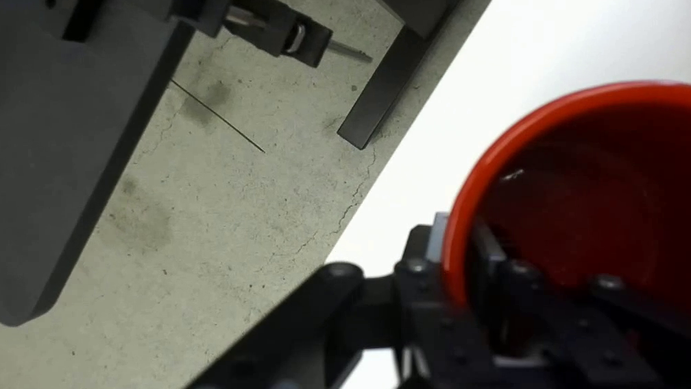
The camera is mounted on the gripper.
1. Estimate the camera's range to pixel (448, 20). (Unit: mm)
1087 millimeters.
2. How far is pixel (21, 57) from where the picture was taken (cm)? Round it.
26 centimeters.
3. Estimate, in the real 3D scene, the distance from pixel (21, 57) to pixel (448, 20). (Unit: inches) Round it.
38 inches.
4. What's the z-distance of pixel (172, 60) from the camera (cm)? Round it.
24 centimeters.
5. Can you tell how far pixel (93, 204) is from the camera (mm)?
267 millimeters.
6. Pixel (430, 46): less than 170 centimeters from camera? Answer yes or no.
Yes.
